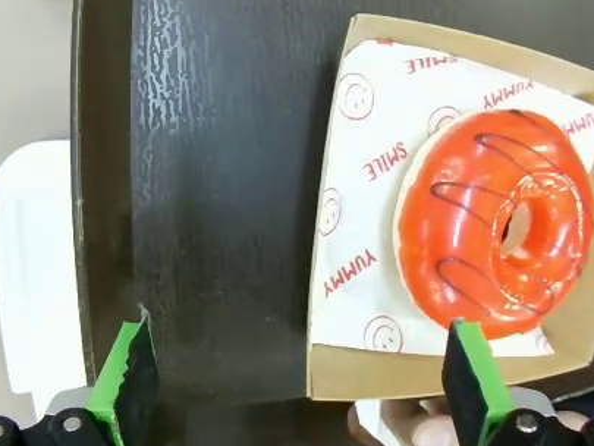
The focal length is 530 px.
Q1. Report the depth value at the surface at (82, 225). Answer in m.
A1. It's roughly 0.154 metres from the lens.

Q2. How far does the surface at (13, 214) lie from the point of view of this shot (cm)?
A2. It's 32.7 centimetres away.

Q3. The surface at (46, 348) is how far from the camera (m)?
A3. The surface at (46, 348) sits about 0.358 metres away.

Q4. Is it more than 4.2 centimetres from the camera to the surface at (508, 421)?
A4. Yes.

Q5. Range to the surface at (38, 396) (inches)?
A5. I'd estimate 13.8 inches.

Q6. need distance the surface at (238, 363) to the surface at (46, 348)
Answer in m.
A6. Roughly 0.233 metres.

